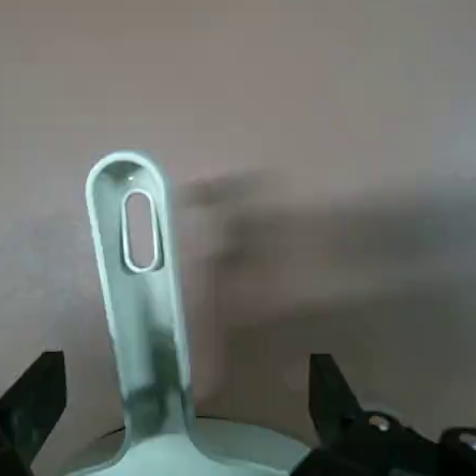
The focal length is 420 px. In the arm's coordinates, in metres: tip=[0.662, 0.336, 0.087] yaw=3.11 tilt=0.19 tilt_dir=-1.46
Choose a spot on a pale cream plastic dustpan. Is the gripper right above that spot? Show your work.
Pale cream plastic dustpan: at (168, 443)
Where the gripper would land: (204, 319)
Offset right in the picture ≈ -0.011 m
Offset up in the picture ≈ -0.040 m
Picture right, in the arm's axes = (cos(yaw), sin(yaw)) = (cos(3.11), sin(3.11)) = (-1.000, 0.032)
Picture up, in the arm's axes = (-sin(yaw), cos(yaw)) = (-0.032, -1.000)
Move = offset right * picture right + offset up * picture up = -0.011 * (-1.000, 0.032) + (-0.040) * (-0.032, -1.000) = (0.012, 0.040) m
Goal = tip + move = (0.662, 0.336) + (0.012, 0.040) = (0.674, 0.376) m
Length of the move = sqrt(0.012^2 + 0.040^2) = 0.042 m
Lined up (within 0.02 m)? 0.042 >= 0.02, so no
